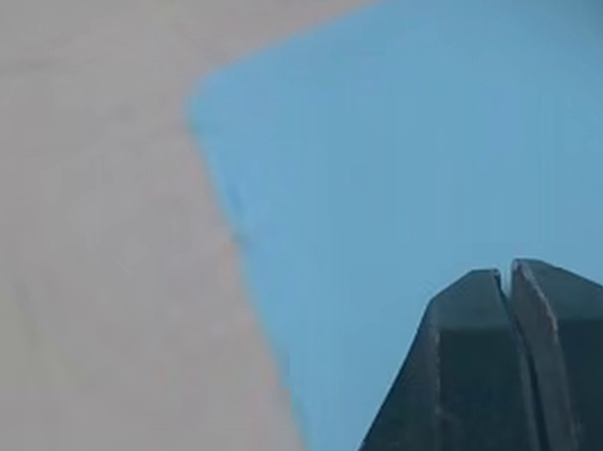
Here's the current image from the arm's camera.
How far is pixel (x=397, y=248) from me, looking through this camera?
roughly 117 mm
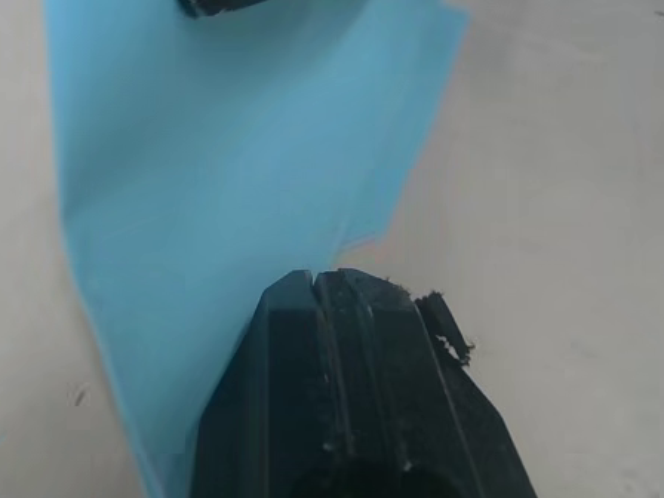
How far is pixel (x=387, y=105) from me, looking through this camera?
roughly 121 mm
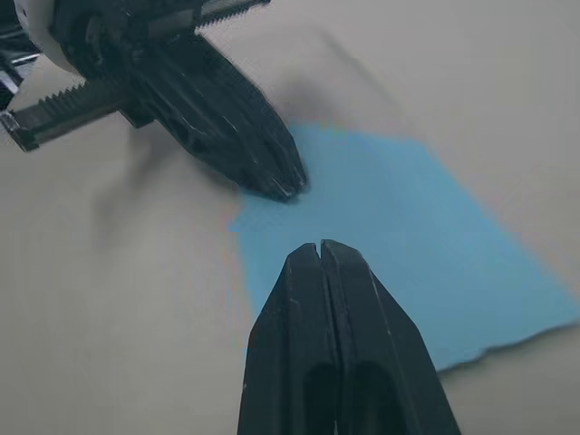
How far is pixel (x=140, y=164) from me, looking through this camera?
roughly 174 mm
